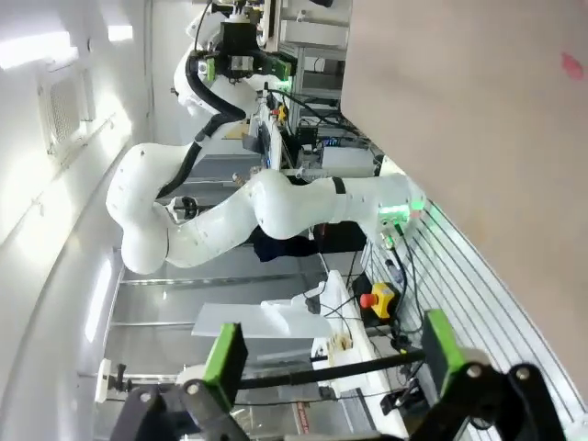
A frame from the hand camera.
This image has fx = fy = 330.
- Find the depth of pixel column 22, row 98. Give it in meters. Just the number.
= 1.6
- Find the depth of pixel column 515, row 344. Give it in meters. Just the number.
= 0.4
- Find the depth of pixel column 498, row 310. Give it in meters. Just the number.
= 0.5
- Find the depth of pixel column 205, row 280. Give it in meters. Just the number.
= 3.8
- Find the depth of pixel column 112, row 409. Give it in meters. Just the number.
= 2.4
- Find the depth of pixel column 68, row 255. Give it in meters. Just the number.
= 2.4
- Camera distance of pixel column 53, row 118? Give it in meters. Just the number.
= 2.1
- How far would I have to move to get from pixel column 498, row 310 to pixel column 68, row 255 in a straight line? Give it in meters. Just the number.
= 3.0
